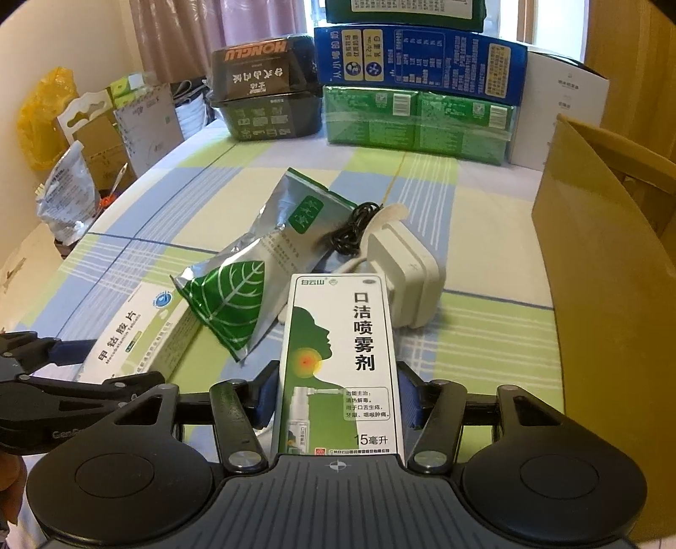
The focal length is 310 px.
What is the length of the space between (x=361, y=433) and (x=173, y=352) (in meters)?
0.17

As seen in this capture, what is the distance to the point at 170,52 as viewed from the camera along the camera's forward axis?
1.17 meters

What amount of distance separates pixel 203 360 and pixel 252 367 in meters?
0.04

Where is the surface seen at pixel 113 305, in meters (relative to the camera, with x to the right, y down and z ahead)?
(-0.228, 0.013, 0.265)

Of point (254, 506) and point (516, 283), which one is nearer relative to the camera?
point (254, 506)

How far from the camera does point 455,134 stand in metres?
0.37

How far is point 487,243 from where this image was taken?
0.28 meters

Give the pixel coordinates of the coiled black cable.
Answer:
(354,231)

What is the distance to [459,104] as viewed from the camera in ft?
1.10

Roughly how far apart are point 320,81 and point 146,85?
3.739 feet

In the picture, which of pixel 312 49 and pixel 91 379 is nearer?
pixel 91 379

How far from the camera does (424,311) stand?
0.21m

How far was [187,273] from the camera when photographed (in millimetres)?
225

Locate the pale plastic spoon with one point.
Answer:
(391, 212)

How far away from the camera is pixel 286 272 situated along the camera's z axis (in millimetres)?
245

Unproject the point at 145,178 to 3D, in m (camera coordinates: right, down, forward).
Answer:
(-0.326, -0.194, 0.442)

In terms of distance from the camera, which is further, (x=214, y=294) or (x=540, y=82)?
(x=540, y=82)

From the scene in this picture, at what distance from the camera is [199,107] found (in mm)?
1202

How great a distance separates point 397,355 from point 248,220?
0.22m
